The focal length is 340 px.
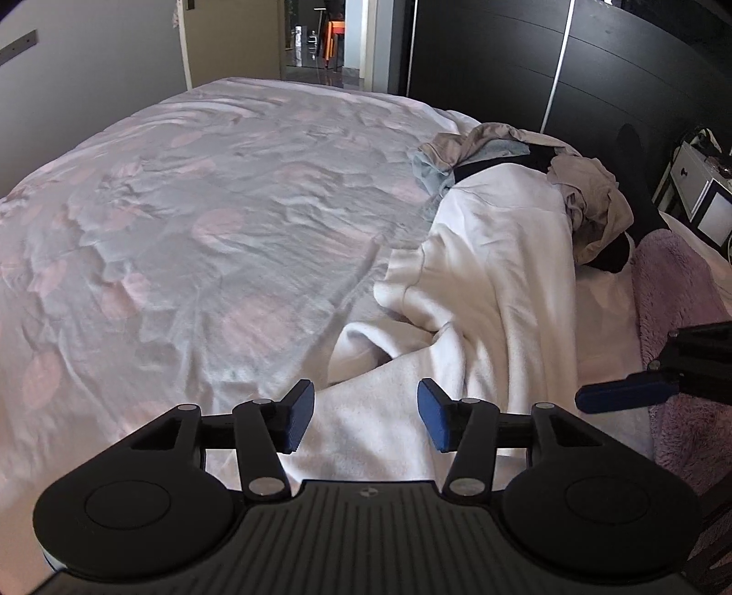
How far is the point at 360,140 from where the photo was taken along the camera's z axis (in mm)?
575

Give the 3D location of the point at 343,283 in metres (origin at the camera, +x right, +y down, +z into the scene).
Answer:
(-0.024, -0.023, 0.344)

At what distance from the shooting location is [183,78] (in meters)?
1.335

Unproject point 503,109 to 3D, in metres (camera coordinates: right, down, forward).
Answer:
(0.668, -0.962, 1.377)

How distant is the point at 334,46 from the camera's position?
2687mm

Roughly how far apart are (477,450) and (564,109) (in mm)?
1689

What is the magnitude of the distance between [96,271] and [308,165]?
1.164 feet

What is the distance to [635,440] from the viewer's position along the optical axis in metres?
0.238

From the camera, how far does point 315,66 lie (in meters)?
3.104

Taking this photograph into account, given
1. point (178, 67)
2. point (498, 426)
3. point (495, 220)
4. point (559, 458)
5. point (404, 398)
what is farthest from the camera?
point (178, 67)

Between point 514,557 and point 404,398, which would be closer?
point 514,557

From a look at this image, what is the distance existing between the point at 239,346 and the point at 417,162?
0.355m

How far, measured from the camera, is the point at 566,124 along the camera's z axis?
1.219 meters

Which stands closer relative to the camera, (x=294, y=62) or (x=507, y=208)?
(x=507, y=208)

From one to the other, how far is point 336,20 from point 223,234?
356.2 cm

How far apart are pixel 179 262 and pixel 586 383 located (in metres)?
0.460

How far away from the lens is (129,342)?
0.280 metres

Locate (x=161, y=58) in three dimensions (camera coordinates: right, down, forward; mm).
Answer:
(-1070, -1281, 1170)

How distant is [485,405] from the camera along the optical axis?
0.323 feet

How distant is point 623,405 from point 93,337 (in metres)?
0.449

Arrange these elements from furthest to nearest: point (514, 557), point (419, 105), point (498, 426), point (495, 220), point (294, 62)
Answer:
point (294, 62), point (419, 105), point (495, 220), point (498, 426), point (514, 557)

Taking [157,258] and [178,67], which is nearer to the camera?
[157,258]

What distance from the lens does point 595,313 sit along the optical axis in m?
0.340
